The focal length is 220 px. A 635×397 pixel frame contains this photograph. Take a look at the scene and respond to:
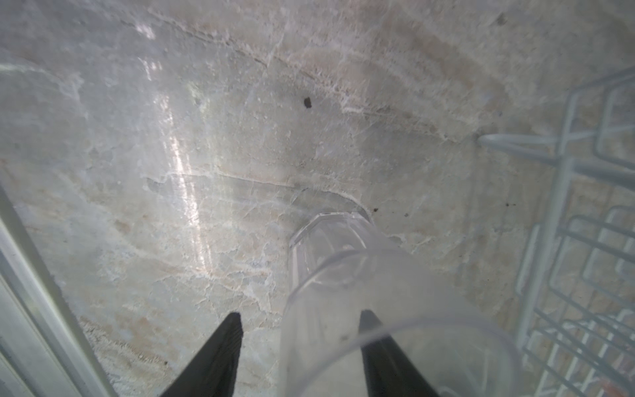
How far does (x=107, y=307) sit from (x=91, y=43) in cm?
14.7

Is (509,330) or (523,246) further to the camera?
(509,330)

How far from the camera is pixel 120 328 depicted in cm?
15.6

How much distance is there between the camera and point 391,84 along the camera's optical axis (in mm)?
123

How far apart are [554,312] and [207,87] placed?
33.4 cm

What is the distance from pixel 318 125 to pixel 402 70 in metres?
0.05

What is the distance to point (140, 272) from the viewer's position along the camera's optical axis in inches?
5.64

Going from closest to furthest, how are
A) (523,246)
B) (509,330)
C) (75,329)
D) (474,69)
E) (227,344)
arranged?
1. (227,344)
2. (474,69)
3. (75,329)
4. (523,246)
5. (509,330)

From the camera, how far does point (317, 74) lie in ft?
0.38

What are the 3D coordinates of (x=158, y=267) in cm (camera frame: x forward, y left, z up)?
(14.4, 9.2, -4.2)

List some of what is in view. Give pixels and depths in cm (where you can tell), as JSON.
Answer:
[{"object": "tabletop", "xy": [171, 103], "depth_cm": 11.4}, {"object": "clear tumbler", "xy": [343, 258]}]

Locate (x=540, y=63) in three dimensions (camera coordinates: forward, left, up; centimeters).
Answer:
(12.8, -13.9, 7.3)

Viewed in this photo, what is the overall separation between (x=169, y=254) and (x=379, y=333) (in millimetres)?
128

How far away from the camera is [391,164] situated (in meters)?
0.14

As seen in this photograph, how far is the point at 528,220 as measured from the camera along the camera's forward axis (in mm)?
166

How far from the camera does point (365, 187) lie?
5.58 inches

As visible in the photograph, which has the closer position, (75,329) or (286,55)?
(286,55)

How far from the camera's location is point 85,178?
121 millimetres
